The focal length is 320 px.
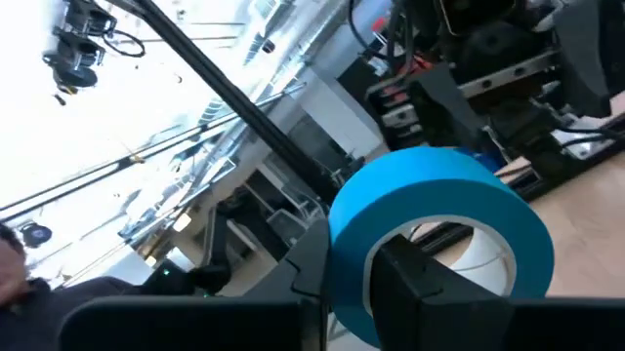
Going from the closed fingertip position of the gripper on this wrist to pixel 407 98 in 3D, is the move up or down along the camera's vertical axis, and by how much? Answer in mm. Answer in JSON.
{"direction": "up", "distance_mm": 79}

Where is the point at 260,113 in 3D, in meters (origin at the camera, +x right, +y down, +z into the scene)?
(-0.112, -0.135, 0.671)

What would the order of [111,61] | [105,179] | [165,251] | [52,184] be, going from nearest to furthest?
[111,61] → [52,184] → [105,179] → [165,251]

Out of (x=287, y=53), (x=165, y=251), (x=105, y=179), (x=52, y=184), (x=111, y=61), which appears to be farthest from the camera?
(x=165, y=251)

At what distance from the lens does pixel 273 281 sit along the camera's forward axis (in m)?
0.063

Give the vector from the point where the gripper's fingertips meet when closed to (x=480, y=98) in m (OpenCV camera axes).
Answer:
(0.112, -0.075, 0.119)

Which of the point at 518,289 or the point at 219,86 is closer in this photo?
the point at 518,289

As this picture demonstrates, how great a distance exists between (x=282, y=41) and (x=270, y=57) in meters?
0.275

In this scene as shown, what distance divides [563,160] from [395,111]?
1.566 feet

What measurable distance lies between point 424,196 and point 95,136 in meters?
3.696

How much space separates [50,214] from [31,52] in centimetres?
204.6

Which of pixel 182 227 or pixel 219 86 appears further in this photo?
pixel 182 227

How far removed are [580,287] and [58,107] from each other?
10.594ft

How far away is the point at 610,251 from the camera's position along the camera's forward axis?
389mm

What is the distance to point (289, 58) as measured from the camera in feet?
14.796

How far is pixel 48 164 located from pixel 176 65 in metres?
1.480

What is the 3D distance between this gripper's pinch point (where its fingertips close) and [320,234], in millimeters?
21

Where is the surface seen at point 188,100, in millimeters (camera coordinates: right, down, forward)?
(-1519, -932, 3852)

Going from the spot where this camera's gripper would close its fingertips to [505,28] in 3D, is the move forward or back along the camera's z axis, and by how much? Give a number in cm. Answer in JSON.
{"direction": "forward", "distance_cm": 10.5}

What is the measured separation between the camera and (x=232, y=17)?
11.239 ft

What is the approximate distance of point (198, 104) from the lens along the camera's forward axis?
4047mm

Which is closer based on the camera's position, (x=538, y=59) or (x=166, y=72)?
(x=538, y=59)

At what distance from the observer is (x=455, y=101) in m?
0.203

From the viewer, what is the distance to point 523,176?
61.4 centimetres

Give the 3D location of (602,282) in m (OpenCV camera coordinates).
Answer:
(0.341, 0.125, 0.368)

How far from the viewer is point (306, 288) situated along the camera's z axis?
0.061 metres

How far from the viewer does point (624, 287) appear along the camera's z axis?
0.347 meters
